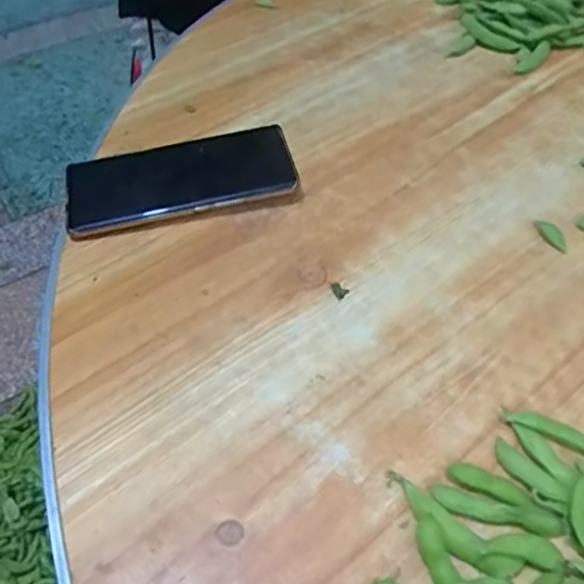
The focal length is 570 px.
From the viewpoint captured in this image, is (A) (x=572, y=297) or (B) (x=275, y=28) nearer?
(A) (x=572, y=297)

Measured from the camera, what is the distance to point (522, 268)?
0.374 meters

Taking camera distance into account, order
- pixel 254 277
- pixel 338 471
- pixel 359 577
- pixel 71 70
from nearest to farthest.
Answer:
pixel 359 577
pixel 338 471
pixel 254 277
pixel 71 70

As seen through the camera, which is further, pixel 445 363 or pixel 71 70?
pixel 71 70

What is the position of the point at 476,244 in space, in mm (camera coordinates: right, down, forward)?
(125, -32, 387)

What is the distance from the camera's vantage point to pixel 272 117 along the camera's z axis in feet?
1.557

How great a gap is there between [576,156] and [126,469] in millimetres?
391

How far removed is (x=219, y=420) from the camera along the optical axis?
1.027ft

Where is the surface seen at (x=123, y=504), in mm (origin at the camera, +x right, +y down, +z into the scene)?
(-84, 106, 285)

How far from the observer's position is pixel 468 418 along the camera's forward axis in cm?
31.1

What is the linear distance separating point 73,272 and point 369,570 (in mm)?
254

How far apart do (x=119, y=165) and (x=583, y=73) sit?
0.410 meters

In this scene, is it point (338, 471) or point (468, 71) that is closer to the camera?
point (338, 471)

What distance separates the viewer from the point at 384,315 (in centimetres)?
35.4

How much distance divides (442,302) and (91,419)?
0.717ft

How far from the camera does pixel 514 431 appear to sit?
0.993ft

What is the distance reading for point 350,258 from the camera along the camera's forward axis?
383mm

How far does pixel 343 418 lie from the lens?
0.312 meters

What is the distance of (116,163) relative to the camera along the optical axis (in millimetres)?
424

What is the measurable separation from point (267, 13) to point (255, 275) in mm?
336

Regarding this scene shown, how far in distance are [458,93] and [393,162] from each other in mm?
112

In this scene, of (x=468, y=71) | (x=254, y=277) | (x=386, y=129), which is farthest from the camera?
(x=468, y=71)

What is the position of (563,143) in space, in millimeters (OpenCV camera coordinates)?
(215, -117, 453)
